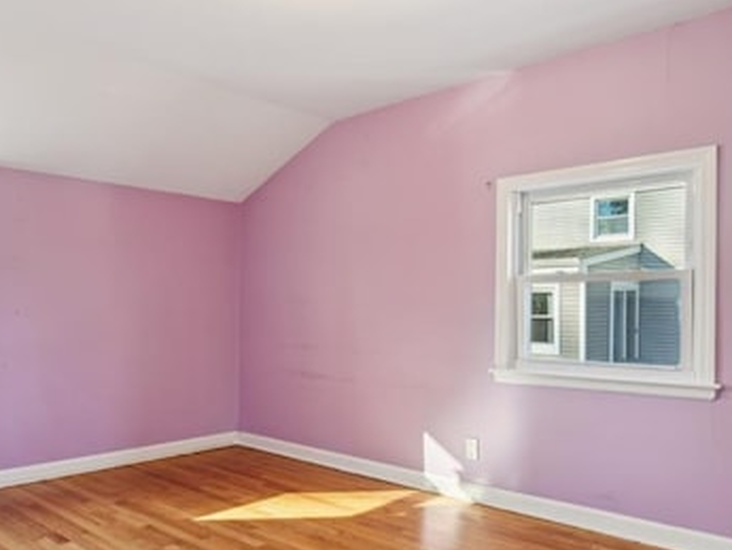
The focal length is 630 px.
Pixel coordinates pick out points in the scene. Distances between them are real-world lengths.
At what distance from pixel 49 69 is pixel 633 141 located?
330 cm

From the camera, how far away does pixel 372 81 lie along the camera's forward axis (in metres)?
4.12

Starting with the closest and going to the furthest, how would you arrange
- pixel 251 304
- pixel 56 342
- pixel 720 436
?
1. pixel 720 436
2. pixel 56 342
3. pixel 251 304

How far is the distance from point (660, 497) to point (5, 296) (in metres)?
4.28

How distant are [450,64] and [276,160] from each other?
1911mm

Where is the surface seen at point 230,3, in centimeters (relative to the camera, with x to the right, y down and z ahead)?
(-66, -129, 307)

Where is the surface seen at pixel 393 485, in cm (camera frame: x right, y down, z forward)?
(19, 147, 429)

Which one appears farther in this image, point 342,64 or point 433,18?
point 342,64

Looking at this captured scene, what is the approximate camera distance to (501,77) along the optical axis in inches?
157

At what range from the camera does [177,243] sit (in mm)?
5250

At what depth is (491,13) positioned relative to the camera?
319 centimetres

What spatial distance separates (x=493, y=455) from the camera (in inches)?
153

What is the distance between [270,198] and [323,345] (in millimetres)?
1411

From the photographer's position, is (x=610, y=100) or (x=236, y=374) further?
(x=236, y=374)

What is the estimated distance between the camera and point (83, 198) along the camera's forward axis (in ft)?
15.3

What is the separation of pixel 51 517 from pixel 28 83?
2.54 meters

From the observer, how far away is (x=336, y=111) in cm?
476

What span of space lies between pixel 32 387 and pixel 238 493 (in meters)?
1.69

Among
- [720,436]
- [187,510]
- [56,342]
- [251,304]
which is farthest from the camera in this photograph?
[251,304]

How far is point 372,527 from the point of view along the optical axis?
136 inches

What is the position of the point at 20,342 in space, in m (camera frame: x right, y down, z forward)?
(-2.43, 0.48, 4.31)

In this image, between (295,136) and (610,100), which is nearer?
(610,100)

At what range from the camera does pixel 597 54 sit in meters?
3.60
